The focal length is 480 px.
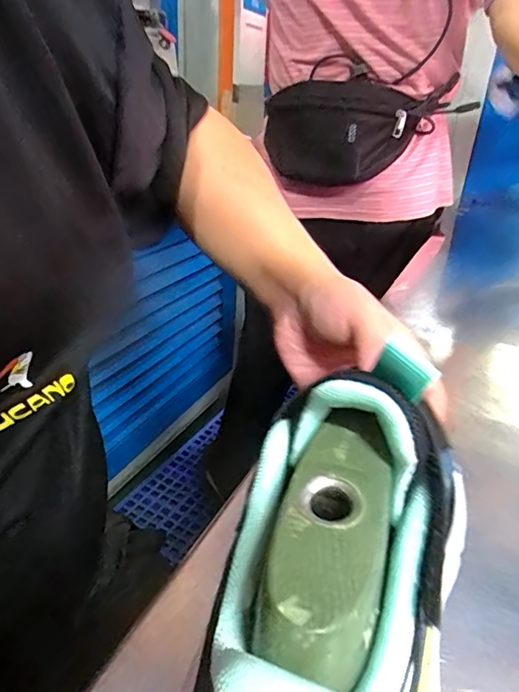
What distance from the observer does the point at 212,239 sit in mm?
376

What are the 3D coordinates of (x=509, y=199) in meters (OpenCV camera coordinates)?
(0.587, -0.342, 1.124)

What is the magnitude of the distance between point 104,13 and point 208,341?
1.117 m

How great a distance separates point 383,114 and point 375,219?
16.3 cm

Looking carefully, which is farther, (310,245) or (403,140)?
(403,140)

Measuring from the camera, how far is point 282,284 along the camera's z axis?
1.095 ft

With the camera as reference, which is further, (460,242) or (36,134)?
(460,242)

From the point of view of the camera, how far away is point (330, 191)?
831 mm

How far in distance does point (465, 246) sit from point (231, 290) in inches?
25.59

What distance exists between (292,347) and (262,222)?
0.096 meters

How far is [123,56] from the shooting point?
0.270 metres

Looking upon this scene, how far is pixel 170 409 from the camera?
1.336m

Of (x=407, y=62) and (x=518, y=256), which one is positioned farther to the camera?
(x=518, y=256)

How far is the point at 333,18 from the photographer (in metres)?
0.746

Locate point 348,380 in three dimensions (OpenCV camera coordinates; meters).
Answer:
(0.024, 0.009, 0.132)

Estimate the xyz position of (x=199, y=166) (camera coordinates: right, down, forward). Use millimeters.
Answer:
(-45, -137, 366)

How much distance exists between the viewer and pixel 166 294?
3.835 feet

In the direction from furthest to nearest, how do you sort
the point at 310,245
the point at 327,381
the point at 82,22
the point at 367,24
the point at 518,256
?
the point at 518,256 > the point at 367,24 > the point at 310,245 > the point at 82,22 > the point at 327,381

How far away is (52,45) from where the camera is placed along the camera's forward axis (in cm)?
22.2

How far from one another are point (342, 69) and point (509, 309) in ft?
2.662

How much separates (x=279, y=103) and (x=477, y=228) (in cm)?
64.0

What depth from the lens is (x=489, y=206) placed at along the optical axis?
113.3 centimetres

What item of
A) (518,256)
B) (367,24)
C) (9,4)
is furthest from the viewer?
(518,256)
